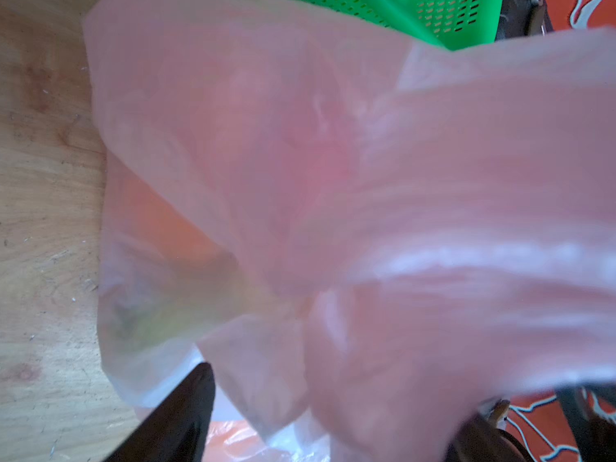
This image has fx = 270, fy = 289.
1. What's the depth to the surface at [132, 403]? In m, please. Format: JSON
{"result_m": 0.216}
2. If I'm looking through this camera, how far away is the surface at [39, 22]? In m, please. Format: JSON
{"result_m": 0.165}
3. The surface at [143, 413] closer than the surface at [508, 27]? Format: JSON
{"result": true}
